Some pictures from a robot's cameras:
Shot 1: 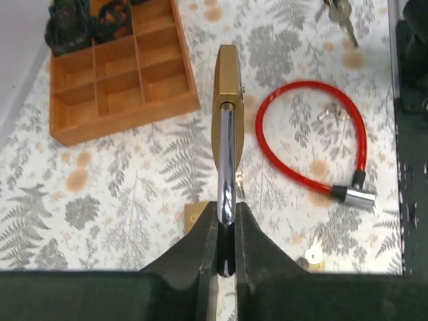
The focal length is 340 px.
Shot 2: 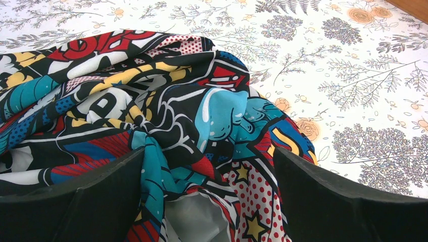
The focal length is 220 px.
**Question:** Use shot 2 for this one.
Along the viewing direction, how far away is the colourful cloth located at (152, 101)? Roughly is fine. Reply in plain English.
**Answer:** Roughly 18 centimeters.

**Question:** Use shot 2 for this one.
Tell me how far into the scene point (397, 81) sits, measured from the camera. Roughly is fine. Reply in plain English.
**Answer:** Approximately 28 centimeters.

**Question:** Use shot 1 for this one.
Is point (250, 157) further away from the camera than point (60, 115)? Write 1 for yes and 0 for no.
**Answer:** 0

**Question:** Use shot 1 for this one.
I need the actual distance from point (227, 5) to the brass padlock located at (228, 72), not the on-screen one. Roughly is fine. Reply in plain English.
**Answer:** Somewhere around 63 centimeters.

